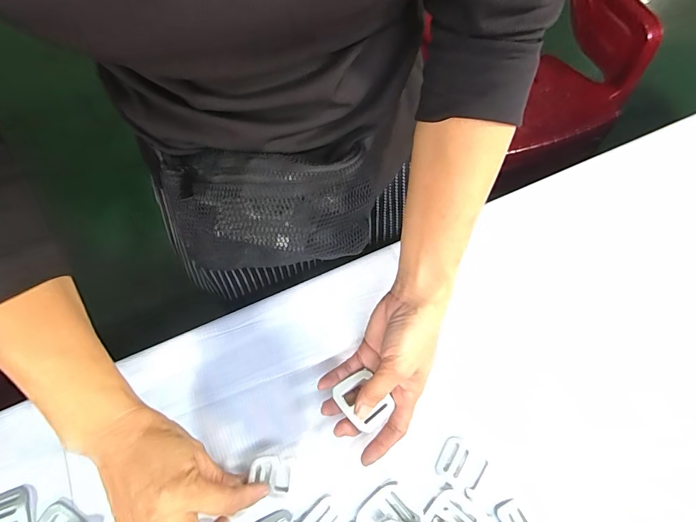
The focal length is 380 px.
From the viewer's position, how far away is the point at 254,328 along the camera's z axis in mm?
392

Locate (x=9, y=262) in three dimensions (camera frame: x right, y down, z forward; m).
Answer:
(-0.225, 0.001, 0.251)

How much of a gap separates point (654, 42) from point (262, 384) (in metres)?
1.045

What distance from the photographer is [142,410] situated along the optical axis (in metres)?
0.280

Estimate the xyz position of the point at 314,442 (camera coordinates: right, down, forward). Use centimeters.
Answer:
(-3.0, 16.6, 34.4)

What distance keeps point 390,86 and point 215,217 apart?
17.9 cm

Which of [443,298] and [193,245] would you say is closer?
[443,298]

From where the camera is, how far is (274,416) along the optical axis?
35.5cm

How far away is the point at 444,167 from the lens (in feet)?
0.927

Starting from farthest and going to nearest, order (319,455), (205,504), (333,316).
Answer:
(333,316), (319,455), (205,504)

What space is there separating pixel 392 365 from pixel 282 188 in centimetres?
15.8

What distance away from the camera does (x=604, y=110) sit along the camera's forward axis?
905 millimetres

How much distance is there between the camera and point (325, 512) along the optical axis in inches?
12.57

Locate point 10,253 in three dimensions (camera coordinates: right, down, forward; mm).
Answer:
(-221, -5, 247)

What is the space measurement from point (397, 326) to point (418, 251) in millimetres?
62

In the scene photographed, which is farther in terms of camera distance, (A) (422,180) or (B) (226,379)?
(B) (226,379)

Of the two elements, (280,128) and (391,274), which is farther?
(391,274)

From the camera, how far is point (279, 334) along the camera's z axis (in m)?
0.389

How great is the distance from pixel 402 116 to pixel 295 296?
215 mm

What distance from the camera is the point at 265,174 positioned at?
0.284 metres

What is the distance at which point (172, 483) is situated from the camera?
0.257 metres

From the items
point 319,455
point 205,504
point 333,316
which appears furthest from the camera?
point 333,316

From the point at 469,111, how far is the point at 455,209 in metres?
0.069
